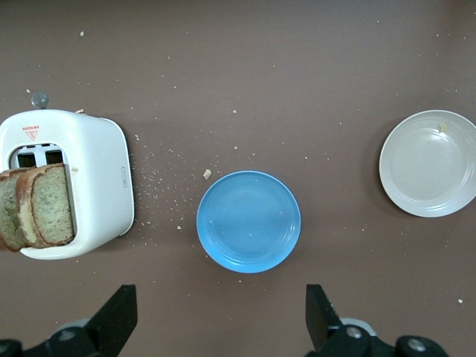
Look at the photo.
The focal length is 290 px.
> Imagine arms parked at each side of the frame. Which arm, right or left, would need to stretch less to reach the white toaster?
left
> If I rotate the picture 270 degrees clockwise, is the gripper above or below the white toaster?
above
